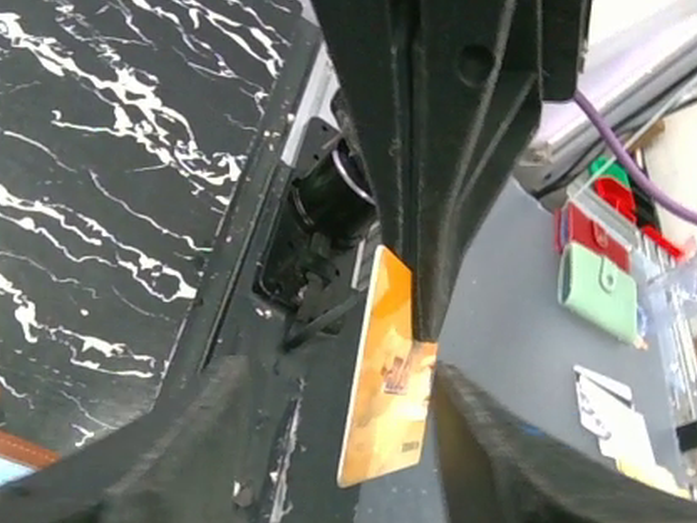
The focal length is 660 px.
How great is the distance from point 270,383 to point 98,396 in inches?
4.28

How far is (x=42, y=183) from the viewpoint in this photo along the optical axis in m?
0.381

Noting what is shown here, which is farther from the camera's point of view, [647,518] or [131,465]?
[131,465]

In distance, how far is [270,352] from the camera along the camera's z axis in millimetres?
420

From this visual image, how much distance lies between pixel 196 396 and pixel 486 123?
4.22 inches

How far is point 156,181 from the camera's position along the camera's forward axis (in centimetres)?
43.4

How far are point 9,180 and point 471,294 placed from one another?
1.234 ft

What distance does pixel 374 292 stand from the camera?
0.546 feet

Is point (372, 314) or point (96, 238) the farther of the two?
point (96, 238)

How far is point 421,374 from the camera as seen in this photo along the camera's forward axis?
0.618ft

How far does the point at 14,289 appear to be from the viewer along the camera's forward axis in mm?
339

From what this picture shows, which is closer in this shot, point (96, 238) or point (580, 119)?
point (96, 238)

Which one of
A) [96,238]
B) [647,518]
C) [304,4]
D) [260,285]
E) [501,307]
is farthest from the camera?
[304,4]

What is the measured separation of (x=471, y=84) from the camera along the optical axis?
0.488 ft

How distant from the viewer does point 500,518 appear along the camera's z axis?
8.3 cm

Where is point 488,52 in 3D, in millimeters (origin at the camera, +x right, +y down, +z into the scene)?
(31, -45, 145)

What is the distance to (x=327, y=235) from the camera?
19.27 inches

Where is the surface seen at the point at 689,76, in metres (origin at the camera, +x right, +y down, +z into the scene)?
(0.340, -0.184, 0.660)

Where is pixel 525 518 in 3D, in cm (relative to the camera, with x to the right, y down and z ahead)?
(2.0, 2.9, 7.2)

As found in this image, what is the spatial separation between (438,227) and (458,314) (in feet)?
1.307

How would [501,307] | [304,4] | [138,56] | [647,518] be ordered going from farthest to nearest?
[304,4]
[501,307]
[138,56]
[647,518]

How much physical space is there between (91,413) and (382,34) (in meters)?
0.262

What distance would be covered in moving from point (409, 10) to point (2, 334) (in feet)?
0.895
